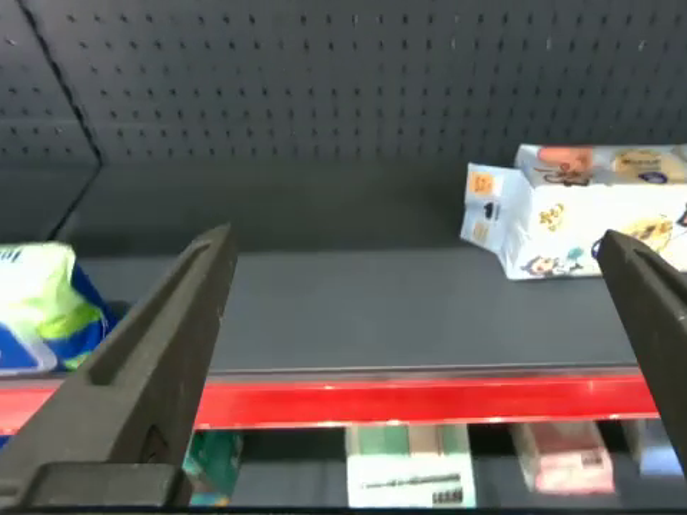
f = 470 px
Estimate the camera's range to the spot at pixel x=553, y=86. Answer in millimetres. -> ~504 millimetres.
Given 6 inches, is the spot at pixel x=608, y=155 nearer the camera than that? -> No.
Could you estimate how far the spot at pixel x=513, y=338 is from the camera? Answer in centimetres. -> ~37 centimetres.
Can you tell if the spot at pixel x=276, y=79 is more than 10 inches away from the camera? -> Yes.
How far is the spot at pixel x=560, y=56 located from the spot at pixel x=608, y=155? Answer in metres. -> ~0.17 metres.
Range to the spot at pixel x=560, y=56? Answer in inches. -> ~19 inches.
